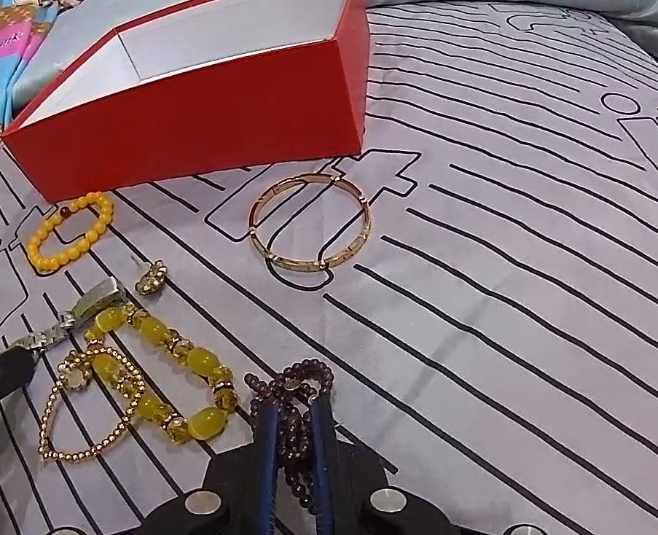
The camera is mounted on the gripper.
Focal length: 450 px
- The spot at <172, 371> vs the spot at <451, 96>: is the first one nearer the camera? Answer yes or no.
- yes
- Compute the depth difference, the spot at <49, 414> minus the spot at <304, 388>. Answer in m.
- 0.025 m
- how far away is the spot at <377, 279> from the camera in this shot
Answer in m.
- 0.180 m
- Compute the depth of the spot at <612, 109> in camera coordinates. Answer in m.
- 0.220 m
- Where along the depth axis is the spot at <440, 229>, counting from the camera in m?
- 0.190 m
